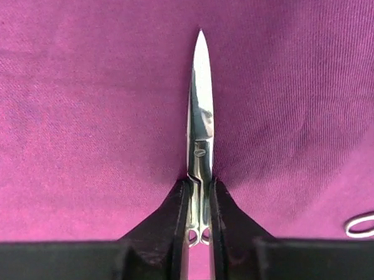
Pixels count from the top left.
- Need to know the nearer one: the dark purple cloth near (61, 67) or pixel (102, 212).
- the dark purple cloth near (61, 67)
- How far does pixel (238, 9) lie from the point of view of this shot?
- about 82 mm
- What depth does the camera see pixel (213, 46) at?
- about 90 mm
- distance camera pixel (348, 84)
- about 104 mm
- What's the depth to pixel (33, 42)?
- about 85 mm
- Give me the range from the camera to pixel (96, 209).
- about 150 mm
- More than 42 mm between the camera and pixel (101, 106)? Reply YES or NO.
- YES
- Tell me the distance between pixel (348, 84) and the dark purple cloth near (61, 67).
- about 88 mm
